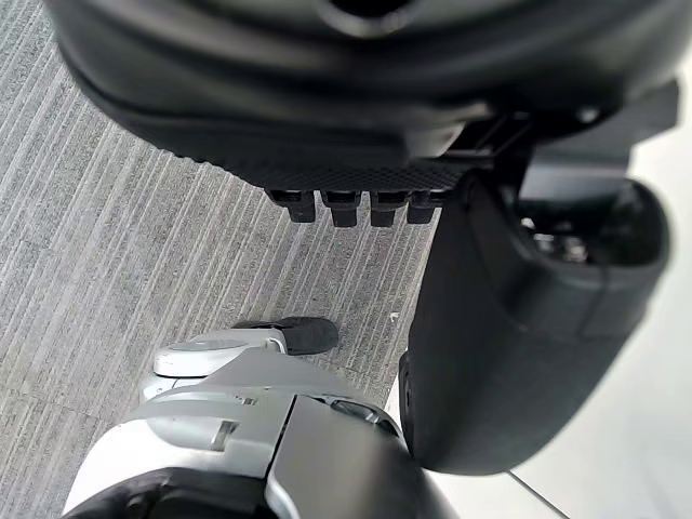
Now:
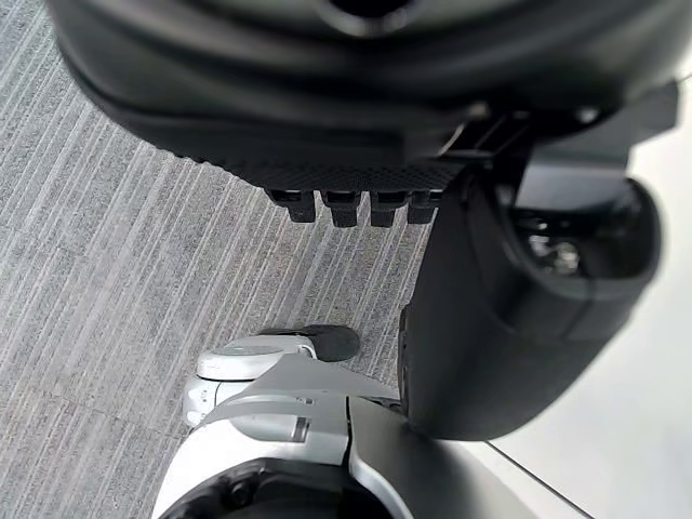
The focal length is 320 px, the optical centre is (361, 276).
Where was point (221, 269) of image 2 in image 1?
[192, 261]
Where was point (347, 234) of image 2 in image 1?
[324, 223]
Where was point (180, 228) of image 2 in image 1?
[148, 219]
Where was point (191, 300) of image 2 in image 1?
[162, 293]
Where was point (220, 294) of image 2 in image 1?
[192, 287]
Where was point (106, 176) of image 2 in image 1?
[70, 165]
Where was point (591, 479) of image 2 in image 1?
[557, 470]
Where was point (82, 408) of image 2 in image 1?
[52, 405]
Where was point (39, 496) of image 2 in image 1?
[10, 496]
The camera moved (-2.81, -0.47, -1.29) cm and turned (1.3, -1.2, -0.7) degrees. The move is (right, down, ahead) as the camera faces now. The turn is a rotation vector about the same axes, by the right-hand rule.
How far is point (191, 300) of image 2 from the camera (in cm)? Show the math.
Same point in image 1: (162, 293)
Lens distortion: small
Without the rotation = (162, 293) rotated by (-1.3, 1.2, 0.7) degrees = (171, 298)
Parallax in x = 171 - 191 = -20 px
Pixels from centre = 171 - 361 = -190 px
Depth = (focal length × move right - pixels from centre × move ahead) / parallax = (320 × (-2.81) - (-190) × (-1.29)) / (-20) = (-899.2 - 245.1) / (-20) = -1144.3 / (-20) = 57.2 cm
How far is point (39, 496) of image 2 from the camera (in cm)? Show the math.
Same point in image 1: (10, 496)
Lens distortion: too large to triangulate
Depth ≈ 51.0 cm
